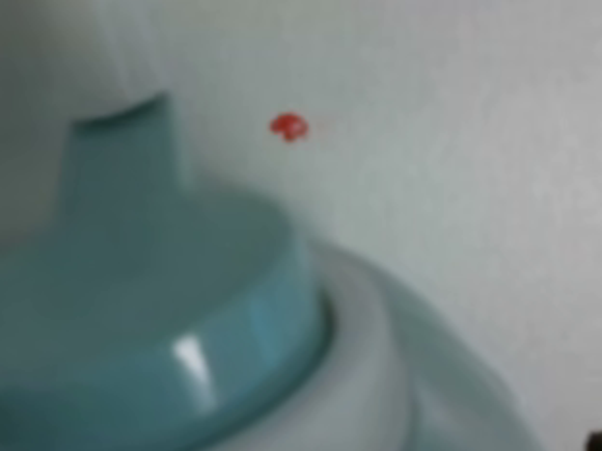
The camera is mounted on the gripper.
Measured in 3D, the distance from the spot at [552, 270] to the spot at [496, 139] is 20 mm.
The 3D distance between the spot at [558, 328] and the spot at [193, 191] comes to 52 mm.
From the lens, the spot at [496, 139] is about 143 mm away.
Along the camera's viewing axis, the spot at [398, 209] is 143 mm out.
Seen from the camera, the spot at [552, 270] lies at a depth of 151 mm.
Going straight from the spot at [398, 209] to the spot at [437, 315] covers 15 mm.
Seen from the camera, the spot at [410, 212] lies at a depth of 143 mm.
